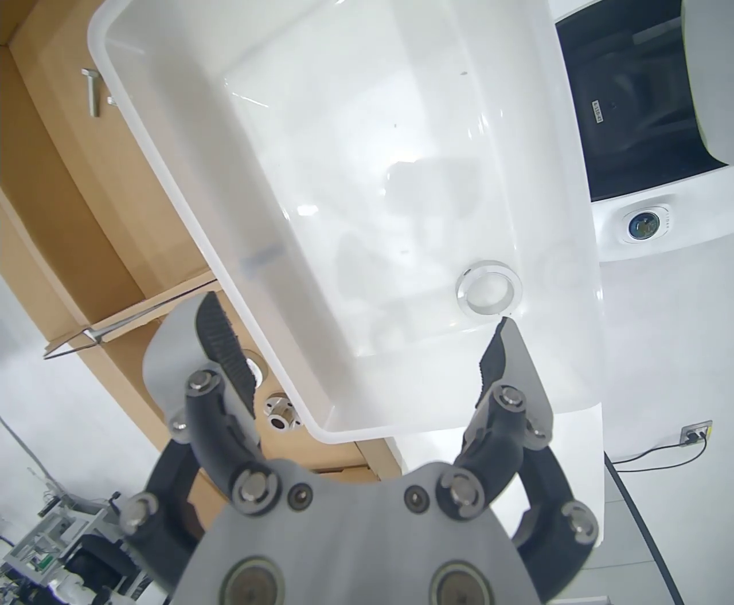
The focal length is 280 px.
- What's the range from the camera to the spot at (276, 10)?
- 0.180 metres
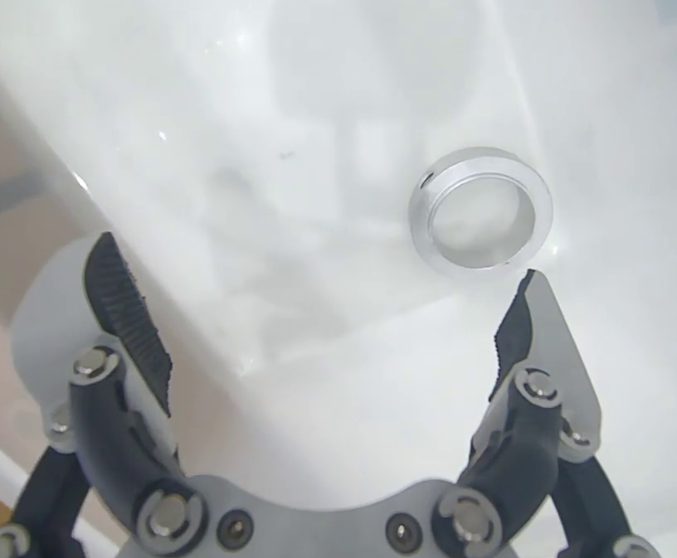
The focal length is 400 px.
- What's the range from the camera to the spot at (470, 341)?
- 0.189 metres
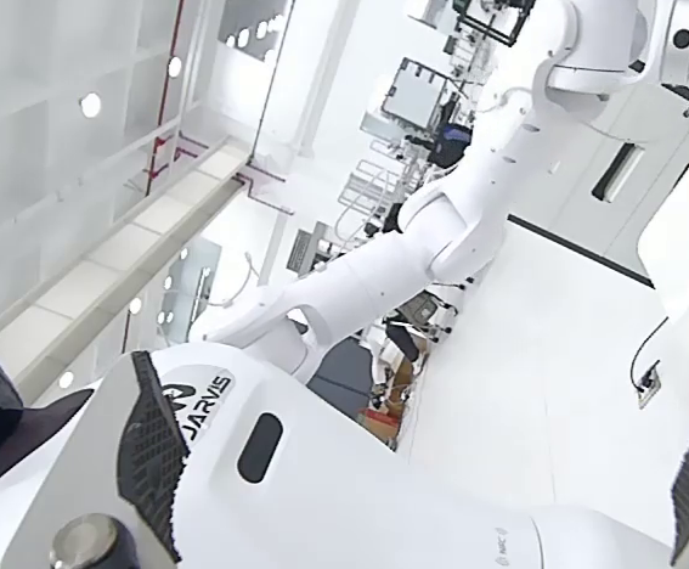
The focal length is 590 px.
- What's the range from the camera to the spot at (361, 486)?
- 0.483 metres
